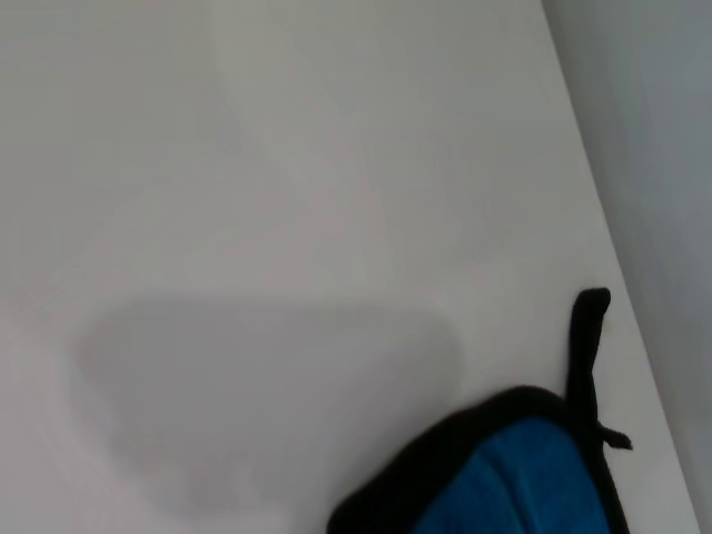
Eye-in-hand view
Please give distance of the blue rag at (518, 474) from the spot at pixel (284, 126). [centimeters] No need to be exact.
Around 12 centimeters
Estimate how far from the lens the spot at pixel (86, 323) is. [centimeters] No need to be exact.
Around 13 centimeters
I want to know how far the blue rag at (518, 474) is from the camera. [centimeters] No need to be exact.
Around 19 centimeters
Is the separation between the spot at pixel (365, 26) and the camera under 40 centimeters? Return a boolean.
True
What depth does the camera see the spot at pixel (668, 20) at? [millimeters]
Around 230 millimeters
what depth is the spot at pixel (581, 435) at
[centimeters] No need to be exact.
Around 21 centimeters
